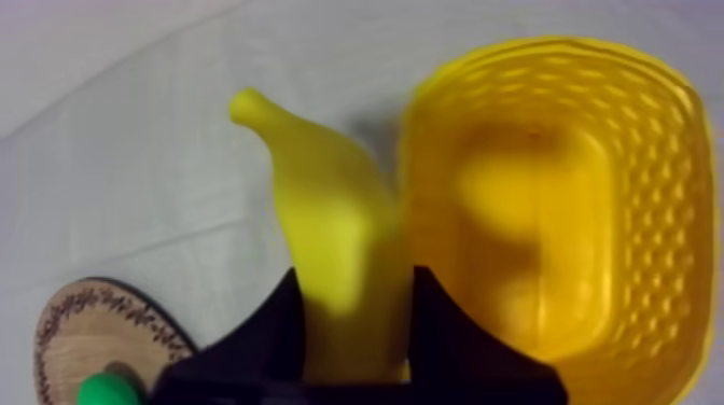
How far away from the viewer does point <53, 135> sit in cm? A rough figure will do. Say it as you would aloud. thirty-eight centimetres
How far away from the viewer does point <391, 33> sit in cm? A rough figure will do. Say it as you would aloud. thirty-two centimetres
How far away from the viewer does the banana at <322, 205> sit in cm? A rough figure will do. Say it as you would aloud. twelve centimetres
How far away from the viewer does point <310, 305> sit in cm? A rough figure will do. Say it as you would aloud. twelve centimetres
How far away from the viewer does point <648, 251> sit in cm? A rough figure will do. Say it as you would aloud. twenty-four centimetres
